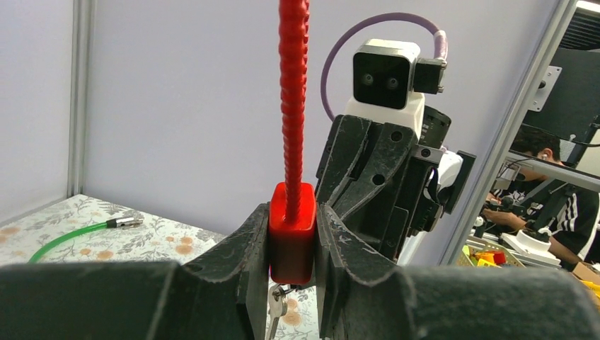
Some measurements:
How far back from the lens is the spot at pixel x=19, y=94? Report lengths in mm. Approx. 630 millimeters
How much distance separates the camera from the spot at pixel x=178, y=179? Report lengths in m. Approx. 0.82 meters
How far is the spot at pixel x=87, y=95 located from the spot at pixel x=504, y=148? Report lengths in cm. Approx. 104 centimeters
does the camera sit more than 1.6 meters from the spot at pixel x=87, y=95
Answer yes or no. No
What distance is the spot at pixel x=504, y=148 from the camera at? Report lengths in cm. Approx. 70 centimeters
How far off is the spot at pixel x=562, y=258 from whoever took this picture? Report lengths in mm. Approx. 1193 millimeters
